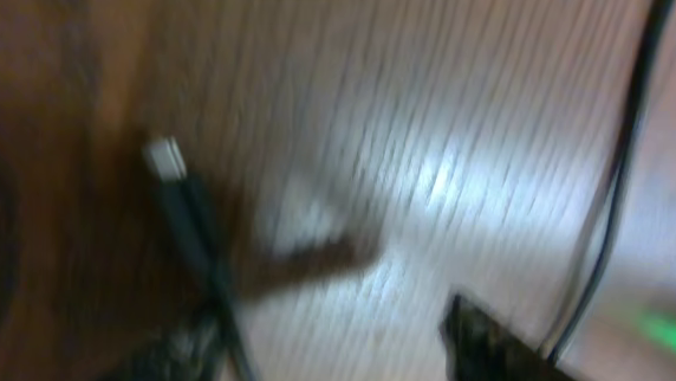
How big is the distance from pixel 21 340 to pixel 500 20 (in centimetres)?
14.6

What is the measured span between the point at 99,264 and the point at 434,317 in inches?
4.10

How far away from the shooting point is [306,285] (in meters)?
0.109

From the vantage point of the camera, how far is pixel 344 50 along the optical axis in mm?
95

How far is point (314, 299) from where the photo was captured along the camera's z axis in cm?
11.2

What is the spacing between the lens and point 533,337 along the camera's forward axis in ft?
0.534

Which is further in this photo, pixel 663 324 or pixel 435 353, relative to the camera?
pixel 663 324

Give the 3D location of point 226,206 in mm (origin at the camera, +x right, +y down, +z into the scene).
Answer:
(-27, 4, 93)

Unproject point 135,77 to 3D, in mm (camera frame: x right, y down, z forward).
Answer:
(-42, -23, 78)

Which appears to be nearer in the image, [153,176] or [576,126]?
[153,176]

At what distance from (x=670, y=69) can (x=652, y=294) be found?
11.1 centimetres

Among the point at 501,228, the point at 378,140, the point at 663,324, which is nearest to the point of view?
the point at 378,140

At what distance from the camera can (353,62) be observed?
9.7 cm

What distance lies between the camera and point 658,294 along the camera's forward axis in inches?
7.71

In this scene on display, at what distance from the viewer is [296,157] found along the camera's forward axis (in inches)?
3.84

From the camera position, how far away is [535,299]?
0.155m

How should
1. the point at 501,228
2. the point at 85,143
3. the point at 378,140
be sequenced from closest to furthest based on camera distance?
the point at 85,143 → the point at 378,140 → the point at 501,228

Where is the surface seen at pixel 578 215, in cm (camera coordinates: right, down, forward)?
(9.4, 1.0, 15.1)

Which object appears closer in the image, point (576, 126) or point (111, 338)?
point (111, 338)

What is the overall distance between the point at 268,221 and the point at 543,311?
126 millimetres

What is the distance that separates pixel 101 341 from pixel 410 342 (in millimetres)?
94

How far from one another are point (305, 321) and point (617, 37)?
0.459 ft

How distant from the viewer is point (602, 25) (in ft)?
0.419
